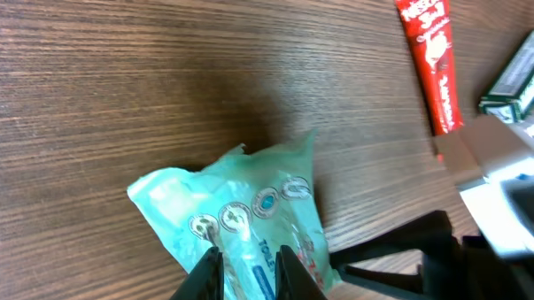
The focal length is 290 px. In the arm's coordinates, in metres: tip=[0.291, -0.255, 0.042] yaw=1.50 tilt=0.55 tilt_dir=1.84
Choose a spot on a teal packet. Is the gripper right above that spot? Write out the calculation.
Teal packet: at (237, 207)
Going straight down, the gripper lands at: (210, 219)
Error right in the image ≈ 0.011 m
Error up in the image ≈ 0.005 m
Image right, in the arm's axes = (cos(yaw), sin(yaw)) = (cos(1.50), sin(1.50)) = (0.071, 0.997)
Image up, in the arm's axes = (-sin(yaw), cos(yaw)) = (-0.997, 0.071)
Move = error right · image right + error up · image up = 0.011 · (0.071, 0.997) + 0.005 · (-0.997, 0.071) = (-0.004, 0.011) m
Goal = tip + move = (0.291, -0.255) + (-0.004, 0.011) = (0.287, -0.244) m
Length of the move = √((-0.004)² + 0.011²) = 0.012 m
Lined up (within 0.02 m)? 0.012 < 0.02, so yes
